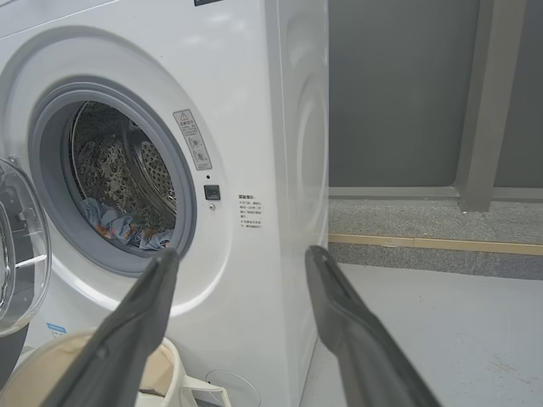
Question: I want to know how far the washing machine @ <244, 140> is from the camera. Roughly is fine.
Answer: ~393 millimeters

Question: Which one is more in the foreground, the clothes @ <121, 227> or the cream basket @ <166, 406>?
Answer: The cream basket

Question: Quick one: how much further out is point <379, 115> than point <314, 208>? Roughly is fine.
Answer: ~605 millimeters

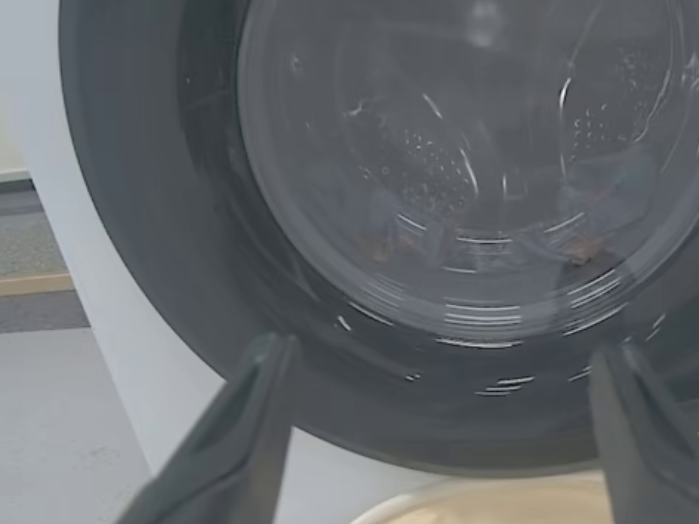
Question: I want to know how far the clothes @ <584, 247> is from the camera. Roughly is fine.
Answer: ~484 millimeters

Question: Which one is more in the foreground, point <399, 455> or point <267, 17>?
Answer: Point <267, 17>

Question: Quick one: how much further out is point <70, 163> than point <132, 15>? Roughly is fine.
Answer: ~82 millimeters

